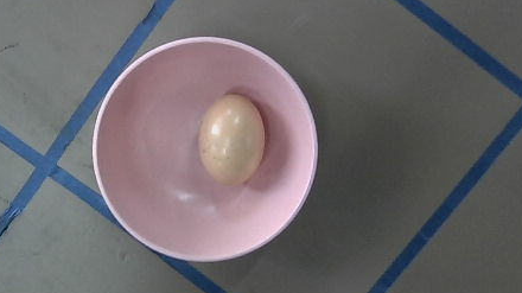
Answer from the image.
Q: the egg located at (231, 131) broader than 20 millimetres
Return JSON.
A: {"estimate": true}
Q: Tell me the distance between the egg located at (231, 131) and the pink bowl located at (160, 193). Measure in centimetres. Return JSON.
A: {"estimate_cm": 6.5}
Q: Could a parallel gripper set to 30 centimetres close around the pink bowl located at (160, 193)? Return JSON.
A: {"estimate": true}
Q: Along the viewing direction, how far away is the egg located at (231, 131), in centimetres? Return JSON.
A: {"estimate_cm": 36.3}
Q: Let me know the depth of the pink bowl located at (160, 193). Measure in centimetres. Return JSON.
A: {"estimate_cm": 37.3}
